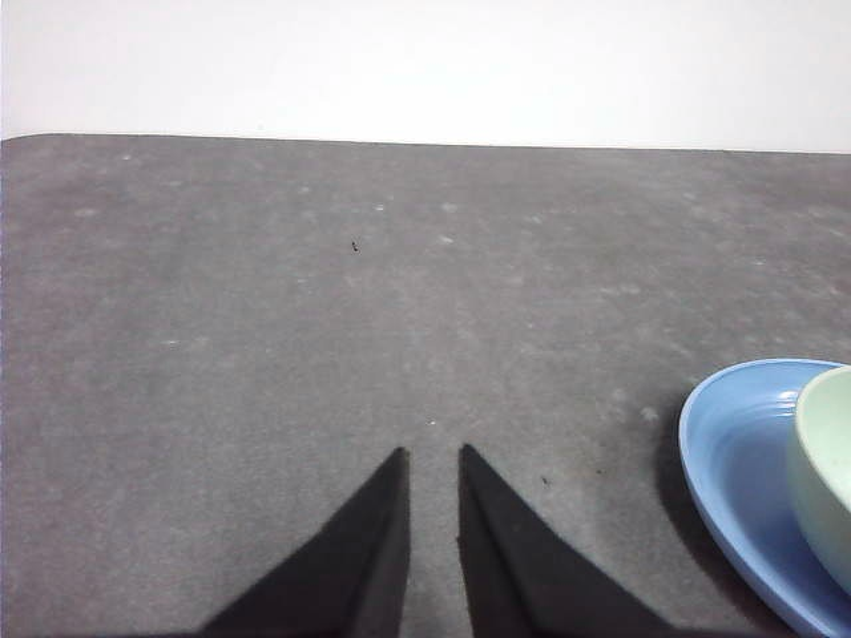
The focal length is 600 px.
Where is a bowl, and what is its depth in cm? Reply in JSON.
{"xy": [831, 481], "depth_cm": 20.8}
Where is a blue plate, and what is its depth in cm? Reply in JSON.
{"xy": [737, 418], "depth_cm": 31.7}
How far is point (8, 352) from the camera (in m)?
0.33
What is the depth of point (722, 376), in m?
0.32
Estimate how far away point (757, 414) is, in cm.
32.3
